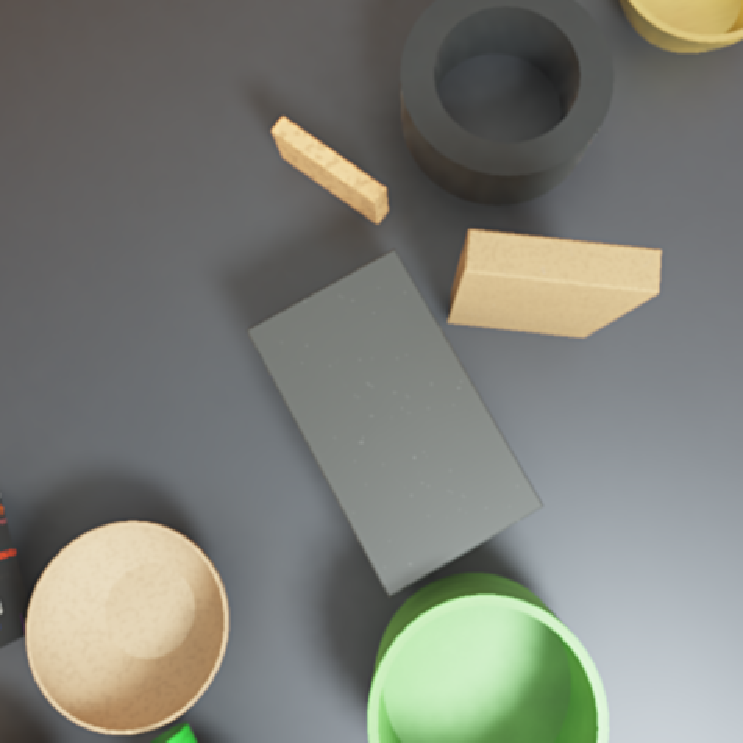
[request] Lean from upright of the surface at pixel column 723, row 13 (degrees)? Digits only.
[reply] 90
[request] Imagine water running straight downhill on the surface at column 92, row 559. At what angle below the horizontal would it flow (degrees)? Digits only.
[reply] 48
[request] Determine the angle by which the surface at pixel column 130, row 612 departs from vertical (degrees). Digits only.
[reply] 90
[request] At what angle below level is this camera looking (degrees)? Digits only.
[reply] 84
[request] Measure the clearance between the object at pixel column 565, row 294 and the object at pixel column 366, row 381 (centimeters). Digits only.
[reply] 1
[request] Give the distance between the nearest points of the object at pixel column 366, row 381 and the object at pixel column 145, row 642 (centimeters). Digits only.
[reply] 7
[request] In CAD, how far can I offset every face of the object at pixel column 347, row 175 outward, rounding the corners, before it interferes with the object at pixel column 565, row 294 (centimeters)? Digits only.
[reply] 6
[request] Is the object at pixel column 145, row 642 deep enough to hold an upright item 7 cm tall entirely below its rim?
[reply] Nope
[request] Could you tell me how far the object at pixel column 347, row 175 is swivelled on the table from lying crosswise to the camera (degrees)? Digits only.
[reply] 36
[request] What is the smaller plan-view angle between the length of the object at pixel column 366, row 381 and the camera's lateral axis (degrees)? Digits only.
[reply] 61
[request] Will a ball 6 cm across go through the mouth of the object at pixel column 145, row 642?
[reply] Yep
